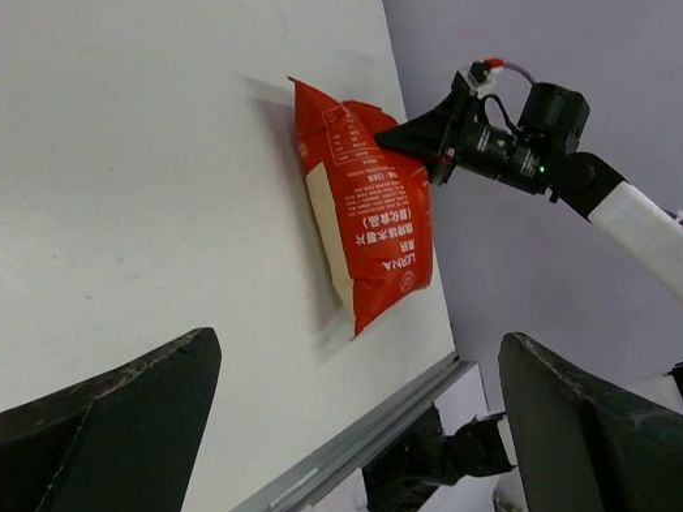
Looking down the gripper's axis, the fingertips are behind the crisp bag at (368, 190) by 0.330 m.
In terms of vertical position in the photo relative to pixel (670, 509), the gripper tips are further up.
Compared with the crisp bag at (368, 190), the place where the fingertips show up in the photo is lower.
